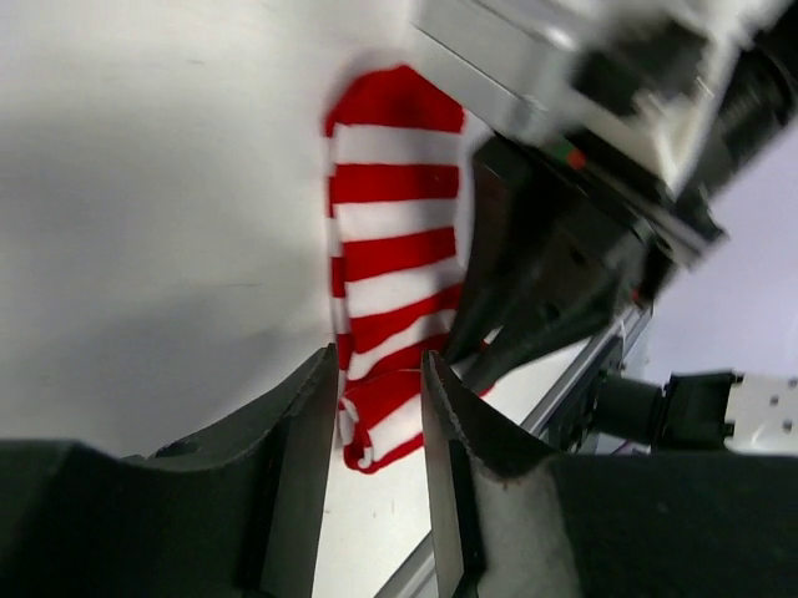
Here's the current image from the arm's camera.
Prompt: Is the closest approach of the TCP's axis to the red-and-white striped sock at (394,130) within 1.2 in?
Response: Yes.

Prompt: In the approach direction, what's the distance between the fingertips and the red-and-white striped sock (inches)? Reply in plain English.
Response: Projected onto the approach axis, the distance from the fingertips to the red-and-white striped sock comes to 4.1 in.

